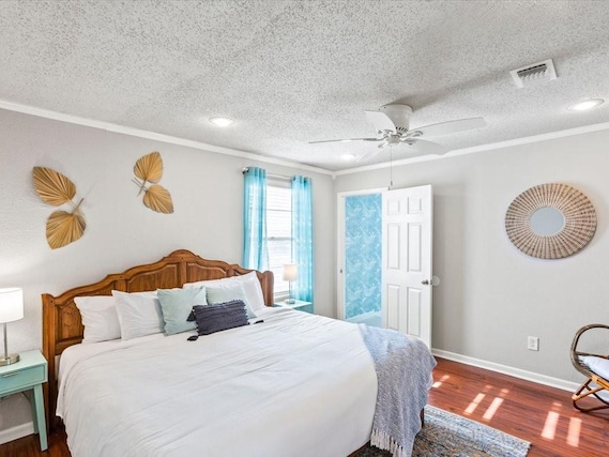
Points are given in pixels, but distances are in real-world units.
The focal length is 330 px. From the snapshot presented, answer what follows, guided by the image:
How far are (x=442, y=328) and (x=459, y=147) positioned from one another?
7.32ft

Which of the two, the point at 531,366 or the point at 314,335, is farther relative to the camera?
the point at 531,366

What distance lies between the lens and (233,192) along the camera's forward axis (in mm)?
4091

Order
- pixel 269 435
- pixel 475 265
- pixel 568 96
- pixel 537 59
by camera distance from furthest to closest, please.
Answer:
1. pixel 475 265
2. pixel 568 96
3. pixel 537 59
4. pixel 269 435

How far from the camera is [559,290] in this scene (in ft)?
10.7

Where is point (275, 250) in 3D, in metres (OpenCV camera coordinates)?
(-0.39, 0.31, 4.59)

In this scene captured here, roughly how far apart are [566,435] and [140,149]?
4423mm

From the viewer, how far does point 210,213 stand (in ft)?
12.7

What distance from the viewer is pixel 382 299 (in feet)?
14.9

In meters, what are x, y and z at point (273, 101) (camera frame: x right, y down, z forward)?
(-0.24, -0.98, 2.57)

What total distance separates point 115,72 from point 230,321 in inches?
80.8

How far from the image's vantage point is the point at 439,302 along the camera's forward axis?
163 inches

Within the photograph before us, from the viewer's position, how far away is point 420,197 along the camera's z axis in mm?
4085

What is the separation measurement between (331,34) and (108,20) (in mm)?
1074

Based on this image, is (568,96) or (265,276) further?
(265,276)

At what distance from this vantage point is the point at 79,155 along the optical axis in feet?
9.79

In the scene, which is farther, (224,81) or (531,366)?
(531,366)

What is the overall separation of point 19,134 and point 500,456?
169 inches

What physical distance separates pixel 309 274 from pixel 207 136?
91.5 inches

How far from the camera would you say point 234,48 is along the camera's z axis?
72.2 inches

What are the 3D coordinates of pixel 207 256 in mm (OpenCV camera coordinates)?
(-1106, 318, 3826)

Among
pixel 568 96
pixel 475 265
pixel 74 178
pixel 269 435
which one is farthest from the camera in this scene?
pixel 475 265

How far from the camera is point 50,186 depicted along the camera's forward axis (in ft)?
9.24
